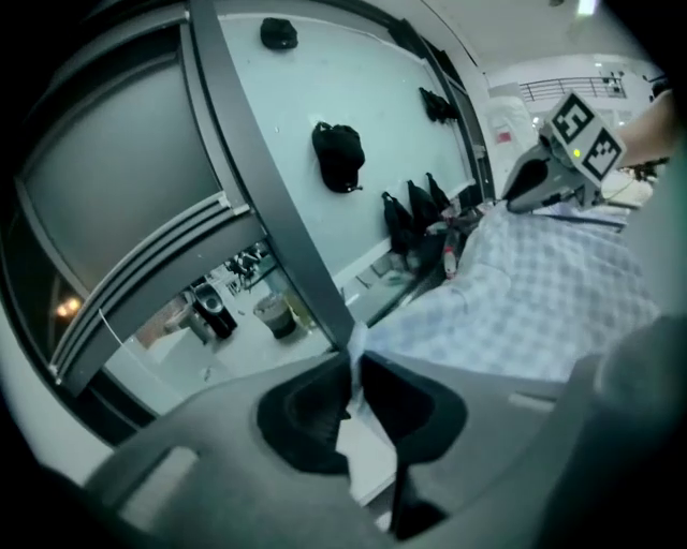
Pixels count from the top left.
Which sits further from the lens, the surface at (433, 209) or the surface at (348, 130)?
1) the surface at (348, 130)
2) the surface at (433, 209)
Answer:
2
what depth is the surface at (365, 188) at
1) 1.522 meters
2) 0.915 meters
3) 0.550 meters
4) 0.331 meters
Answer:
3
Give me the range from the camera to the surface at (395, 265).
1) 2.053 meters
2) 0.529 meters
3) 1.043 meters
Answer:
3
